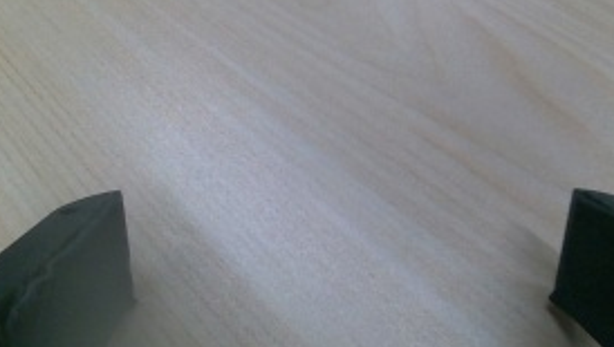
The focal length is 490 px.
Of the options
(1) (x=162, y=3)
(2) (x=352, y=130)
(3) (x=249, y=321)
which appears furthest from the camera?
(1) (x=162, y=3)

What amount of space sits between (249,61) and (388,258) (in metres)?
0.063

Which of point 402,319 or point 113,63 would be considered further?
point 113,63

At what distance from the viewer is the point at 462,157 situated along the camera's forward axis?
115 mm

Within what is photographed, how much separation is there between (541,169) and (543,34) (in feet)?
0.141

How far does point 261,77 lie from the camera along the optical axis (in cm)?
12.7

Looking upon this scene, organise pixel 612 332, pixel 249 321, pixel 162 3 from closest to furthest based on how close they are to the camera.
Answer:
1. pixel 612 332
2. pixel 249 321
3. pixel 162 3

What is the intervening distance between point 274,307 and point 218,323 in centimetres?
1.2

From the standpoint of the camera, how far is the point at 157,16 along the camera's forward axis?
0.138 m

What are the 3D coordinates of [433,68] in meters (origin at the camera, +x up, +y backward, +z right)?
(0.027, -0.128, 0.033)

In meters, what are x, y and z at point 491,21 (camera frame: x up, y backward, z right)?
(0.042, -0.136, 0.051)

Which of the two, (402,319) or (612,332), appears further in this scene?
(402,319)

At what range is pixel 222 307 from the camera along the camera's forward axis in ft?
0.323

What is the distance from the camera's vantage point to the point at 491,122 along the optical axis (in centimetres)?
12.0

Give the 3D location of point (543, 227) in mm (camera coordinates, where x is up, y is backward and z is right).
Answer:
(-12, -107, 52)

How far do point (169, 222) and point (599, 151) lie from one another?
102 millimetres

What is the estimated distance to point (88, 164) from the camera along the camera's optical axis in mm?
115

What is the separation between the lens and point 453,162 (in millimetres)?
115

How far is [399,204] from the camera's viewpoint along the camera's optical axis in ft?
0.359

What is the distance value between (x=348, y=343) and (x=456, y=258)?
0.096 feet

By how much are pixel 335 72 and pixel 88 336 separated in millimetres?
85

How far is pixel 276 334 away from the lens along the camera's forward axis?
96 millimetres

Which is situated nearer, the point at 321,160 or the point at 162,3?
the point at 321,160
